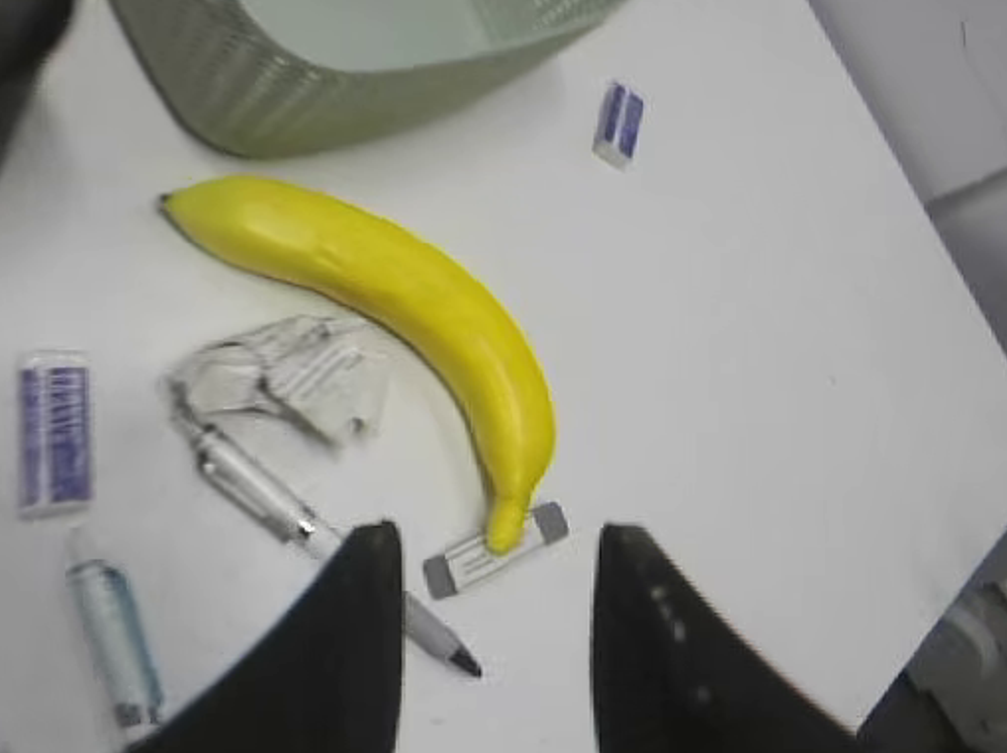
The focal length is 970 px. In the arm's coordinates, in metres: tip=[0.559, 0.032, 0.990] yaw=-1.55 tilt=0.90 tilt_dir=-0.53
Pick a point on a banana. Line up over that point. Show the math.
Banana: at (396, 289)
Going straight down, the gripper lands at: (85, 666)
Offset right in the picture ~ 0.090 m
Offset up in the picture ~ 0.137 m
Picture right, in the arm's axes = (cos(yaw), sin(yaw)) = (cos(-1.55), sin(-1.55)) = (0.021, -1.000)
Picture up, in the arm's axes = (-sin(yaw), cos(yaw)) = (1.000, 0.021)
Move = offset right * picture right + offset up * picture up = 0.090 * (0.021, -1.000) + 0.137 * (1.000, 0.021) = (0.139, -0.087) m
New position = tip + move = (0.559, 0.032) + (0.139, -0.087) = (0.698, -0.055) m
Length of the move = sqrt(0.139**2 + (-0.087)**2) = 0.164 m
Lined up to begin with (within 0.02 m)? 0.164 >= 0.02, so no
